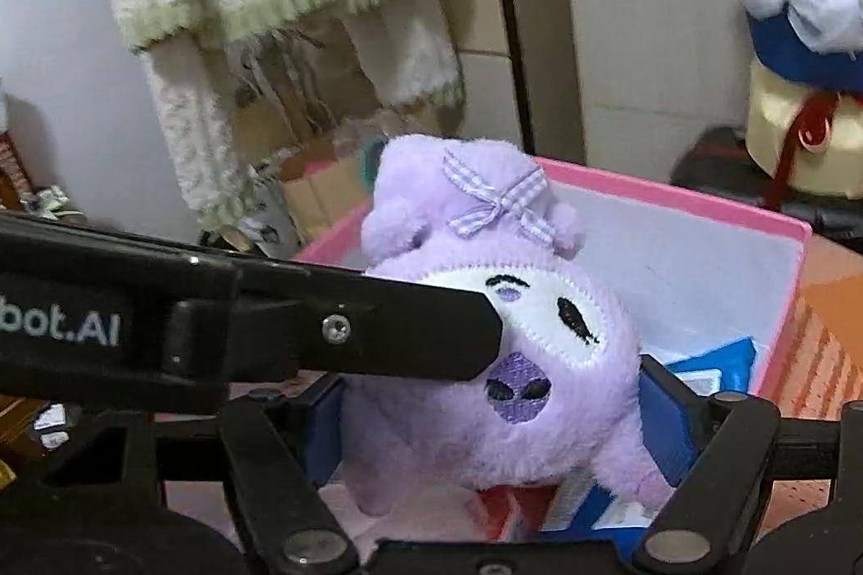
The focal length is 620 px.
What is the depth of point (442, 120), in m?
1.27
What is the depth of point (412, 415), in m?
0.13
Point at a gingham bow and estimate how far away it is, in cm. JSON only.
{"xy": [516, 200], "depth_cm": 14.7}
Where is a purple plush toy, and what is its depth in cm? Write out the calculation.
Pixel: (433, 186)
Edge pixels: (373, 199), (552, 195)
Apparent size = √((552 − 373)² + (199 − 195)²) = 179 px
True size ≈ 4.4 cm
Distance from the camera = focal length × true size / apparent size = 620 × 4.4 / 179 = 15.2 cm
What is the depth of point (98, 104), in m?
1.22
